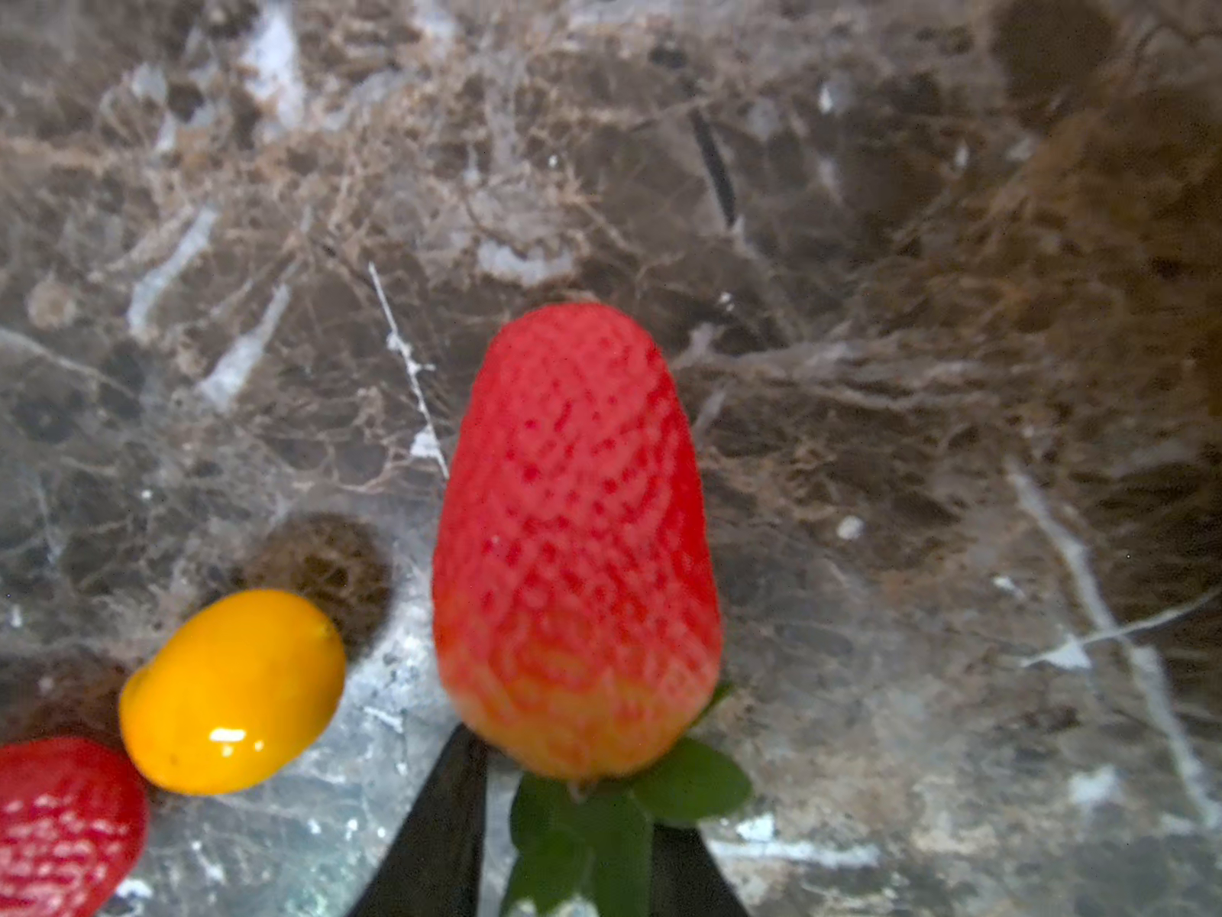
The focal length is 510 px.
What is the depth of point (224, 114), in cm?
8.0
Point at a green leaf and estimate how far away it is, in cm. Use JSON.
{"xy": [678, 794], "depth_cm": 6.6}
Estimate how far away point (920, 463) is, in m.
0.086
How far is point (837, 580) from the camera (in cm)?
9.0
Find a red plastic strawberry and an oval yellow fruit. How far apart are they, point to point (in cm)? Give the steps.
Red plastic strawberry: pixel (11, 832), depth ≈ 8.4 cm
Oval yellow fruit: pixel (230, 701), depth ≈ 7.6 cm
Difference across the image ≈ 4.7 cm
Depth difference = 8.4 - 7.6 = 0.8 cm
Straight-line distance = sqrt(difference across the image^2 + depth difference^2) = sqrt(4.7^2 + 0.8^2) = 4.8 cm
